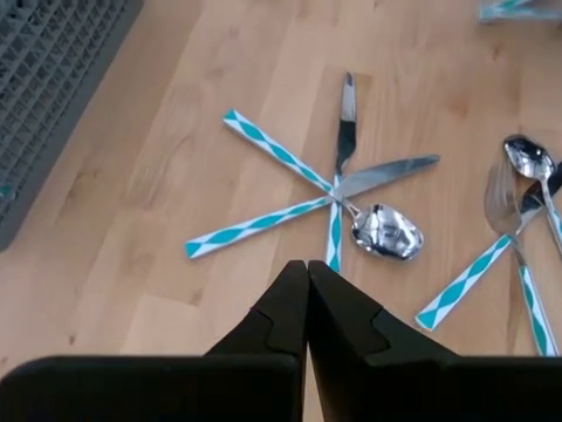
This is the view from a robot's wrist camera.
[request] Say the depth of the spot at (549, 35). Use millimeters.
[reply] about 389 millimeters
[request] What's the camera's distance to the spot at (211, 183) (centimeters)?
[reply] about 32.9 centimeters
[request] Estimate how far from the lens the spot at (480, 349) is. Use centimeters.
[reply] about 28.3 centimeters
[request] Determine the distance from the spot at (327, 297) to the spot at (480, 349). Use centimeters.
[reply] about 26.0 centimeters
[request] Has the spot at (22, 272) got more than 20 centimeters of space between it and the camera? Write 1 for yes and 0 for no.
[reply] 1
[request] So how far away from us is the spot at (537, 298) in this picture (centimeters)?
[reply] about 29.5 centimeters
